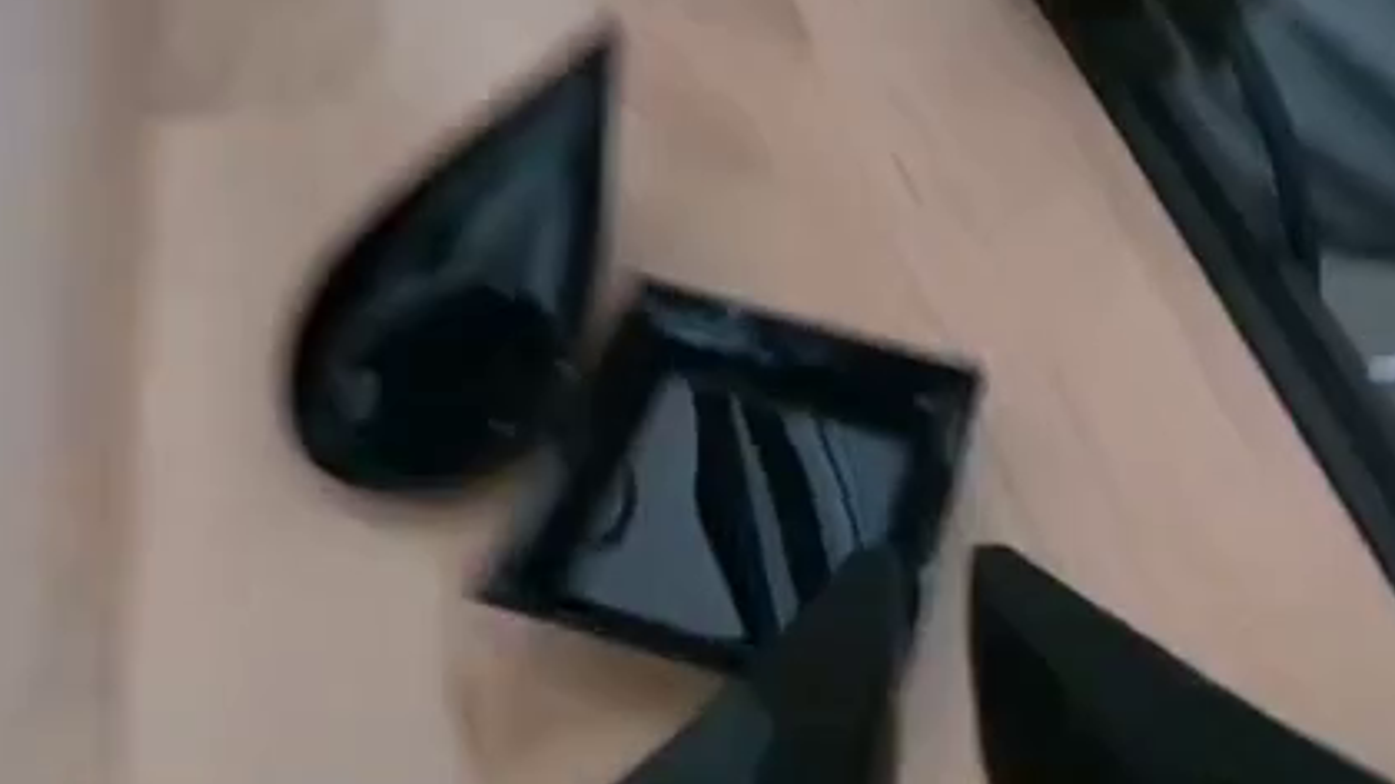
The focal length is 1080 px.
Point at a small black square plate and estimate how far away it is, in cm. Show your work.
Location: (762, 443)
Endpoints: (562, 441), (933, 544)
Size in pixels = sqrt((933 - 562)**2 + (544 - 441)**2) = 385 px
True size ~ 6.6 cm
Distance = focal length * true size / size in pixels = 1080 * 6.6 / 385 = 18.5 cm
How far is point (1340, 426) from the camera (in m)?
0.21
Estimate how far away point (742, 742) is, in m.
0.07
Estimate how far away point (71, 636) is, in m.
0.17
